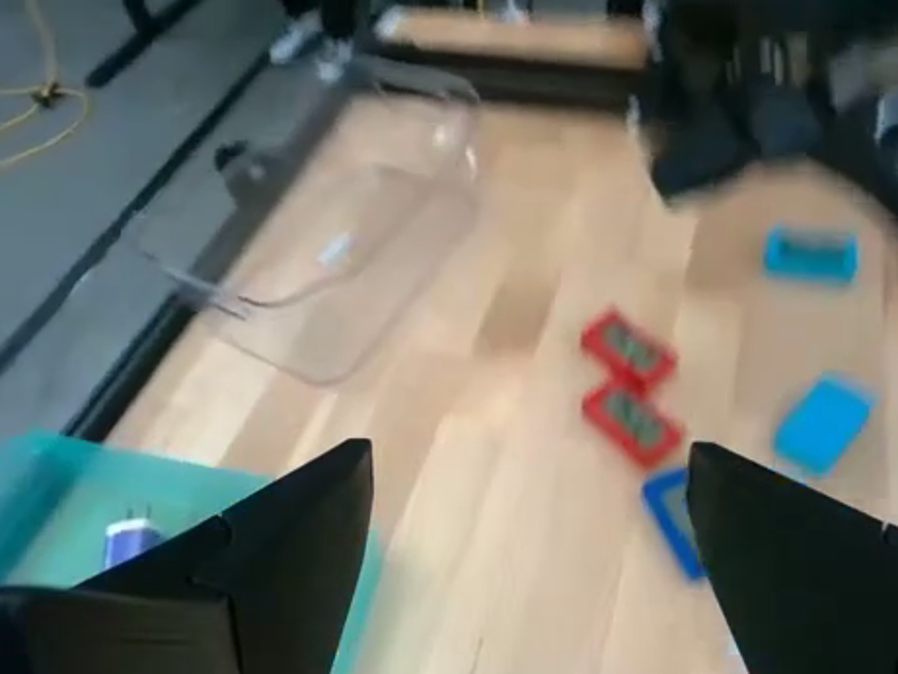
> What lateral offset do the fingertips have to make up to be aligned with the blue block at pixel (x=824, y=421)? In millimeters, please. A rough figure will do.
Just about 214 millimeters to the right.
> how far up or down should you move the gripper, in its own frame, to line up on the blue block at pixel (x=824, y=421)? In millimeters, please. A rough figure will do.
It's 119 millimeters down in the gripper's frame.
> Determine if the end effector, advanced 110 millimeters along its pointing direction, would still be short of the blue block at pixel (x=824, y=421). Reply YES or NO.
YES
